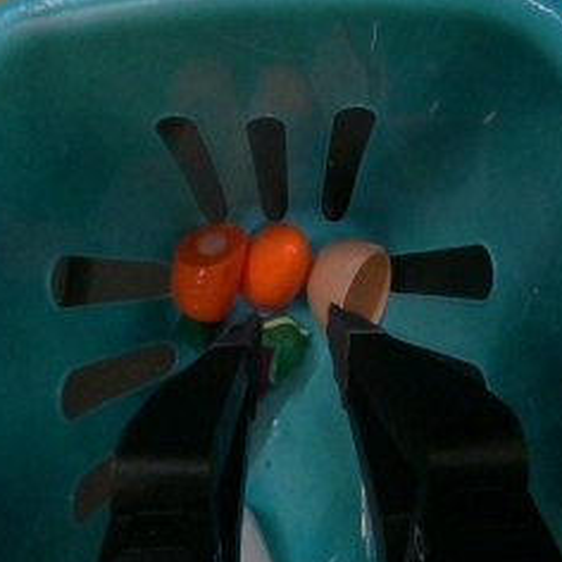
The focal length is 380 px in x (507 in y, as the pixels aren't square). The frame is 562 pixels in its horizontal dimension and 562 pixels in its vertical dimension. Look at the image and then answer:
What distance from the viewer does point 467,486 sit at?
2.80 inches

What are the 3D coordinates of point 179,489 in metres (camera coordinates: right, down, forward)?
(-0.019, 0.029, 0.069)

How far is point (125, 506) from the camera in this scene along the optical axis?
69mm

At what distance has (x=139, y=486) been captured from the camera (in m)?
0.069

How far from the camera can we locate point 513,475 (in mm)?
71

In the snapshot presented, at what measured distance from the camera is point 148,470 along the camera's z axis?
0.070 m

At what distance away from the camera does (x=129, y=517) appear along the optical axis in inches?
2.72

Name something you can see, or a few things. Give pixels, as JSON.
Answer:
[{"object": "eggshell", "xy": [344, 282]}, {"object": "basket", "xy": [113, 75]}]

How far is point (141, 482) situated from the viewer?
6.9 cm

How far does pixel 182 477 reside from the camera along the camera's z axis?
7.0cm
